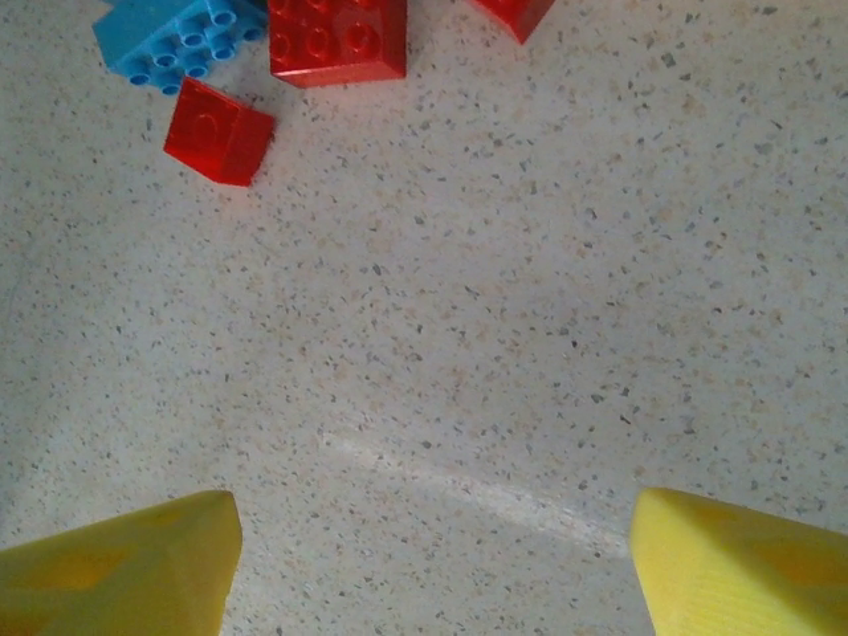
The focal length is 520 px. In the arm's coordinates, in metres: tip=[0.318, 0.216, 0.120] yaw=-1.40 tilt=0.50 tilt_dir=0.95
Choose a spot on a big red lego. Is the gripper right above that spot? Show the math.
Big red lego: at (338, 36)
Where the gripper would land: (536, 384)
Offset right in the image ≈ -0.066 m
Offset up in the image ≈ 0.125 m
Image right, in the arm's axes = (cos(yaw), sin(yaw)) = (cos(-1.40), sin(-1.40)) = (0.170, -0.985)
Image up, in the arm's axes = (-sin(yaw), cos(yaw)) = (0.985, 0.170)
Move = offset right × image right + offset up × image up = -0.066 × (0.170, -0.985) + 0.125 × (0.985, 0.170) = (0.112, 0.086) m
Goal = tip + move = (0.318, 0.216) + (0.112, 0.086) = (0.430, 0.302) m
Length of the move = √(0.112² + 0.086²) = 0.141 m
Lined up (within 0.02 m)? 0.141 ≥ 0.02, so no
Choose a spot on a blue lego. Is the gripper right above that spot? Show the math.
Blue lego: at (172, 40)
Where the gripper would land: (536, 384)
Offset right in the image ≈ -0.138 m
Offset up in the image ≈ 0.133 m
Image right, in the arm's axes = (cos(yaw), sin(yaw)) = (cos(-1.40), sin(-1.40)) = (0.170, -0.985)
Image up, in the arm's axes = (-sin(yaw), cos(yaw)) = (0.985, 0.170)
Move = offset right × image right + offset up × image up = -0.138 × (0.170, -0.985) + 0.133 × (0.985, 0.170) = (0.108, 0.159) m
Goal = tip + move = (0.318, 0.216) + (0.108, 0.159) = (0.426, 0.375) m
Length of the move = √(0.108² + 0.159²) = 0.192 m
Lined up (within 0.02 m)? 0.192 ≥ 0.02, so no
